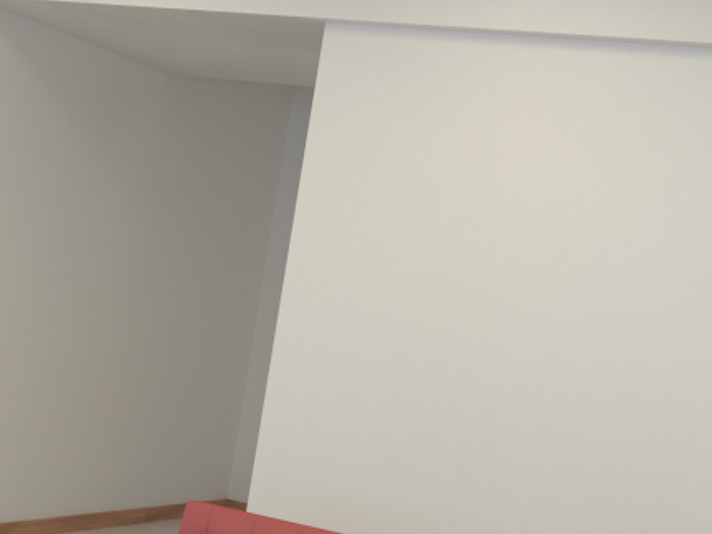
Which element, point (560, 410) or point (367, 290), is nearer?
point (560, 410)

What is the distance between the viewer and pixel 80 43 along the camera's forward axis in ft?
26.1

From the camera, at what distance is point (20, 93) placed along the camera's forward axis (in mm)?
7552

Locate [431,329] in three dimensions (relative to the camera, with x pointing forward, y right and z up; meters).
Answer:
(6.03, 0.31, -0.26)

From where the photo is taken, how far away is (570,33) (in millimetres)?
5815

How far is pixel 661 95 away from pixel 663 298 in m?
0.79

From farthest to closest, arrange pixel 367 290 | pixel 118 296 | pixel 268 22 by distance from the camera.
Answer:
pixel 118 296, pixel 268 22, pixel 367 290

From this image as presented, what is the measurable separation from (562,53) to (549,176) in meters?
0.50

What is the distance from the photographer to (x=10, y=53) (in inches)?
293

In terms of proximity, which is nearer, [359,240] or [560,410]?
[560,410]

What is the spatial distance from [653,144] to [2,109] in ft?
11.3

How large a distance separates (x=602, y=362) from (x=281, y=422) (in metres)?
1.41

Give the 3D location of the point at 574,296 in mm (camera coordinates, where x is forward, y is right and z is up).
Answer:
(5807, 857, -116)

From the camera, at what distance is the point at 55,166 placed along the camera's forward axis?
7.91 m

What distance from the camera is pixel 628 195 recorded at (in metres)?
5.75

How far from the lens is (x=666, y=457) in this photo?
18.4 ft

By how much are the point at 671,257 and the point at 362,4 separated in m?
1.69

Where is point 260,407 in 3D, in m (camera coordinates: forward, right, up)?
(10.18, -0.67, -0.97)

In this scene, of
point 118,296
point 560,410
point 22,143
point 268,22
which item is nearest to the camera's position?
point 560,410

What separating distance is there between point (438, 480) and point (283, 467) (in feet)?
2.31

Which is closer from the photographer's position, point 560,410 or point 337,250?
point 560,410

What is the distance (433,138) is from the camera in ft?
20.0

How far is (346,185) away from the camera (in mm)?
6252
